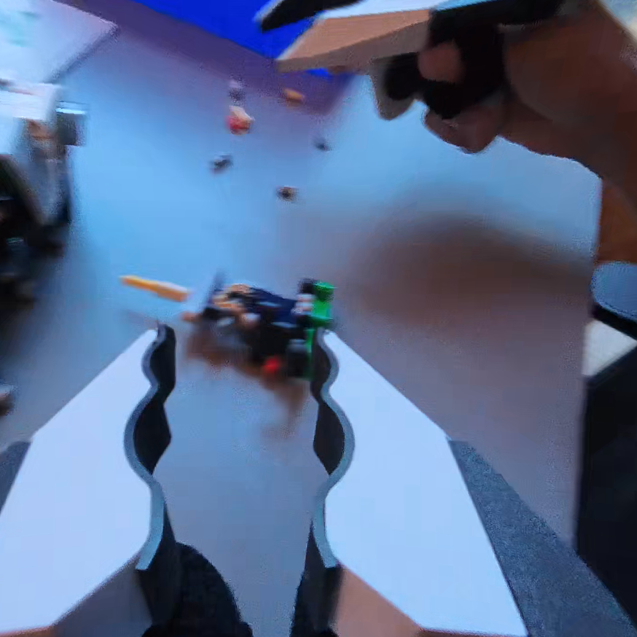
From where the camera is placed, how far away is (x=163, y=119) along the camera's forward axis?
0.328 meters

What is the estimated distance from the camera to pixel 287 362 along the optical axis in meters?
0.219

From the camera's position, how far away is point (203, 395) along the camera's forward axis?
0.209 m

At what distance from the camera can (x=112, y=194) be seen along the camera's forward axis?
27.0cm

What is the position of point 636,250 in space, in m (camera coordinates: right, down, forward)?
(0.466, -0.089, 0.848)

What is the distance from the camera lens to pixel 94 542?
6.6 cm

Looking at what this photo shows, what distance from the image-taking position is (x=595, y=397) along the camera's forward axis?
29.0 centimetres

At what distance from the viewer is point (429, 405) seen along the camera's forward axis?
0.244m

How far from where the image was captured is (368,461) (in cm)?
9.0

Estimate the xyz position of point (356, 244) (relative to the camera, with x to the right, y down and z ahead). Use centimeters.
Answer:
(1.9, -4.0, 30.5)

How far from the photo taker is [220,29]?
41.6cm
